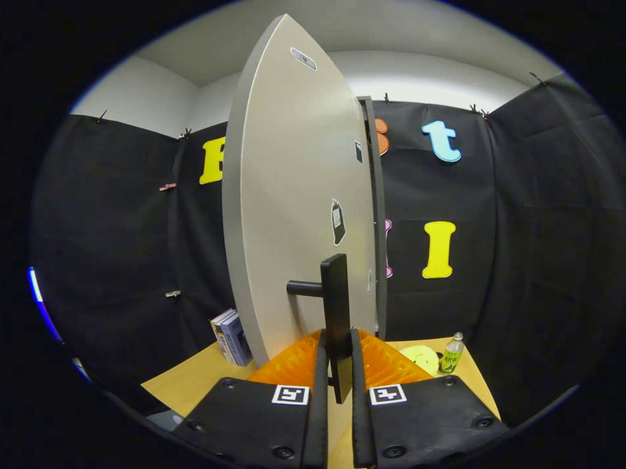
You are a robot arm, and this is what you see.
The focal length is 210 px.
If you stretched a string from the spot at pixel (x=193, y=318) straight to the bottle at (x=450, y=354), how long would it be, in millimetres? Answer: 1231 millimetres
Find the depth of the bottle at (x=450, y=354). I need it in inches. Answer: 17.3 inches
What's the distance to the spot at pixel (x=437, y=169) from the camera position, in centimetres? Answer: 80.8 centimetres
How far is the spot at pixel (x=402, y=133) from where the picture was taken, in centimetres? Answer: 82.4 centimetres
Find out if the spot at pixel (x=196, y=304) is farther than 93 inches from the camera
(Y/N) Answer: N
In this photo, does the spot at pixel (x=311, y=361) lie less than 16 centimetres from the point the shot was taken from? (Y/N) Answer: Y
